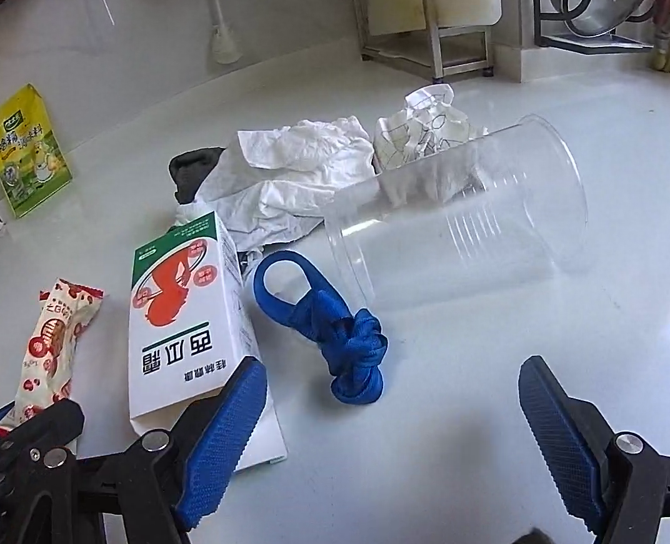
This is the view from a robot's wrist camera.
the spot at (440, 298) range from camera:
16 centimetres
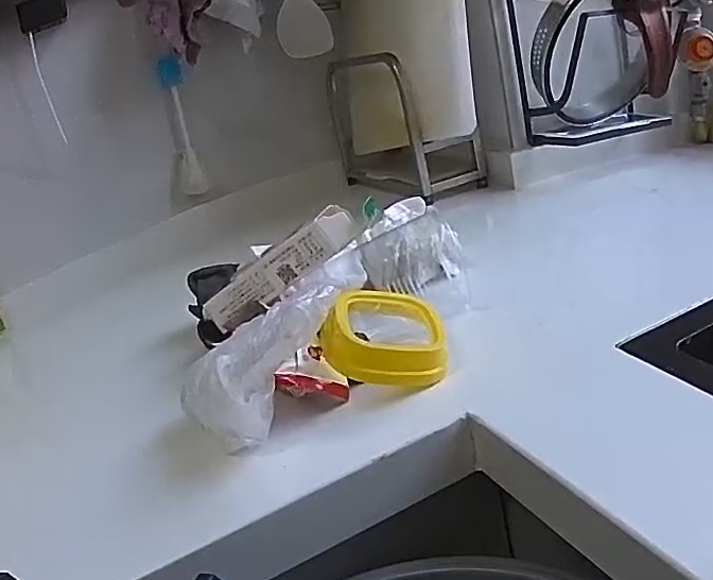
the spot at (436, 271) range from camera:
48 centimetres
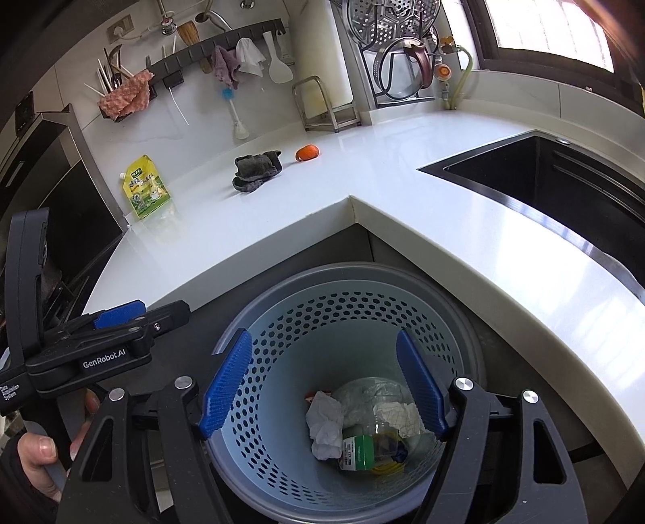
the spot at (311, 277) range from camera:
29 centimetres
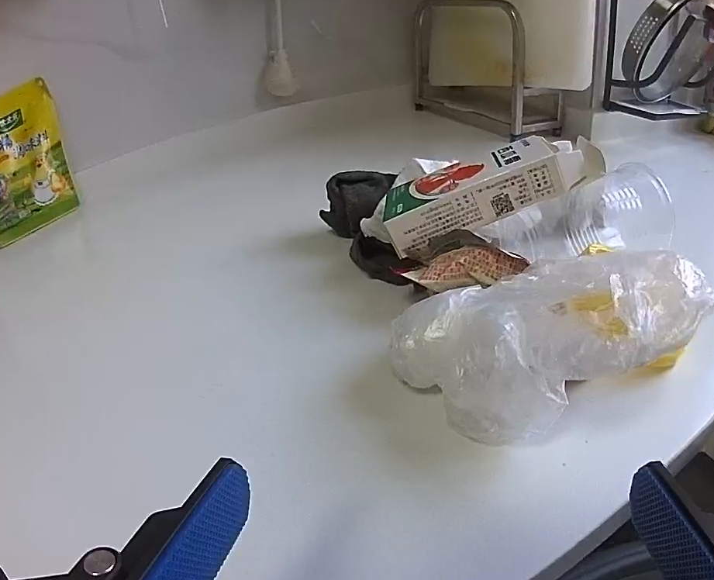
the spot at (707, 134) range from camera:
57 centimetres
